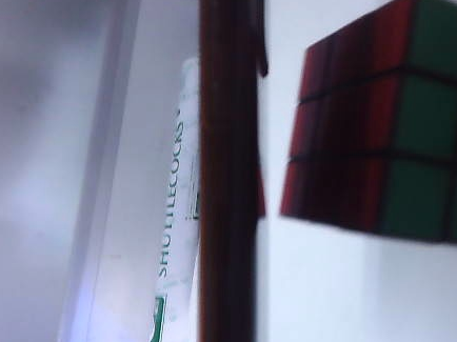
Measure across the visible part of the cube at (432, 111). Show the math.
Physical span ~ 5.5 cm
Edge pixels: (416, 239), (447, 0)
Span in the image = sqrt((447 - 416)**2 + (239 - 0)**2) = 241 px
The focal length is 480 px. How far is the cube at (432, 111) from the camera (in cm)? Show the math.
Distance from the camera = focal length * physical span / span in the image = 480 * 5.5 / 241 = 11.0 cm
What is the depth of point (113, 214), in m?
0.647
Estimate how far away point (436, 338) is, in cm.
17.2
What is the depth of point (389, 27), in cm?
11.2
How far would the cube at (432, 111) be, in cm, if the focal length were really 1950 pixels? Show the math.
Distance from the camera = focal length * physical span / span in the image = 1950 * 5.5 / 241 = 44.5 cm
